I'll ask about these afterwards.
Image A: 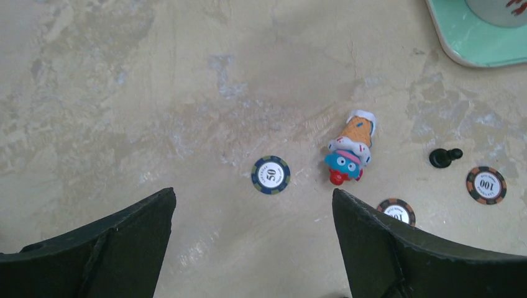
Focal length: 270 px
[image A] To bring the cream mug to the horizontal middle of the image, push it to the left.
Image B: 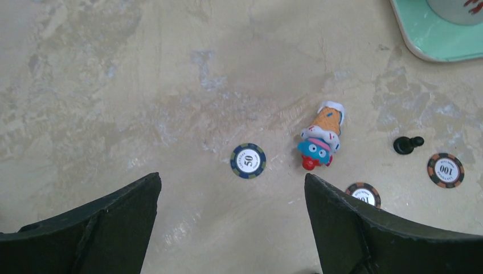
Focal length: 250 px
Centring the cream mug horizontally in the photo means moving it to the left.
